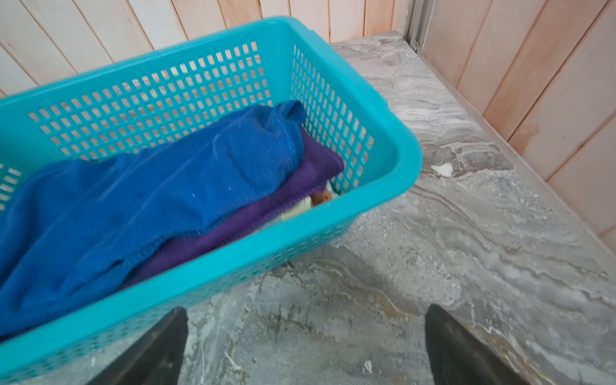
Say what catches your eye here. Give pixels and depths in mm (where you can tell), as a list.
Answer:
- purple towel (276,209): 198 mm
- blue towel (144,201): 194 mm
- orange scrap (321,195)

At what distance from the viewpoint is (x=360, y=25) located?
0.45 m

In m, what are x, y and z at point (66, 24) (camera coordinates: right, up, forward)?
(-0.387, 0.254, 0.375)

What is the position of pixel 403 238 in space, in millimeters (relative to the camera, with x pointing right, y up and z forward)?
(88, -39, 227)

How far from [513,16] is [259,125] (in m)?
0.34

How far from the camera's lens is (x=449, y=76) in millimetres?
416

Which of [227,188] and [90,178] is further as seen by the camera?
[90,178]

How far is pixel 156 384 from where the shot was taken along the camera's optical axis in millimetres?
70

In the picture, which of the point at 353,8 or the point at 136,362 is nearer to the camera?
the point at 136,362

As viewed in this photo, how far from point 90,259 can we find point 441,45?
21.26 inches

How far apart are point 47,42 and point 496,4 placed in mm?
680

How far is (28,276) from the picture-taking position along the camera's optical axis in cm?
17.8

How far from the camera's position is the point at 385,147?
0.16m

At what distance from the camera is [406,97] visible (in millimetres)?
335

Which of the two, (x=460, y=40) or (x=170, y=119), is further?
(x=460, y=40)

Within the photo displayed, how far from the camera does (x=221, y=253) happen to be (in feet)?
0.40

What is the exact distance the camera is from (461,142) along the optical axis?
280 mm

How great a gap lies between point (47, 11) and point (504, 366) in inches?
24.47
